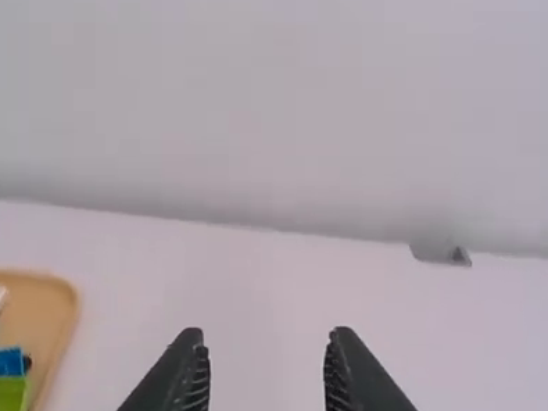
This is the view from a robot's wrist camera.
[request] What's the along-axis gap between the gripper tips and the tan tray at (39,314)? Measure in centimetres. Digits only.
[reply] 27.0
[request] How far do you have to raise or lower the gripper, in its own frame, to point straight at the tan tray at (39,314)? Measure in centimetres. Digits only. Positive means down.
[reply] 23.3
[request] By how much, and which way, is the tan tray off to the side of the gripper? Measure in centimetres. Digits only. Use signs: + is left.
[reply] 18.3
